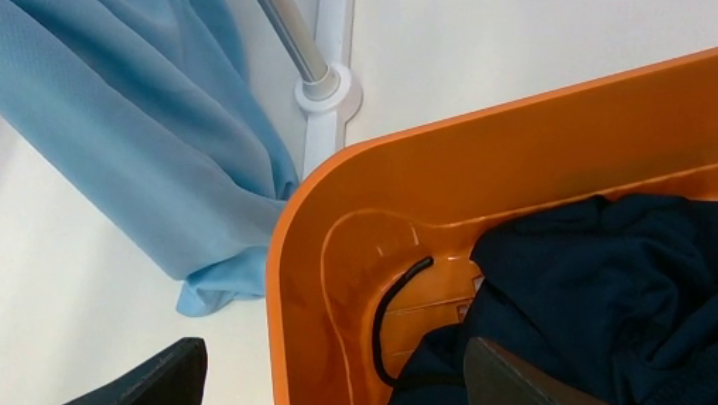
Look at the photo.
The TCP must translate sideways to align with the orange bin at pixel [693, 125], by 8.0 inches to the right.
The orange bin has a depth from the camera of 12.2 inches.
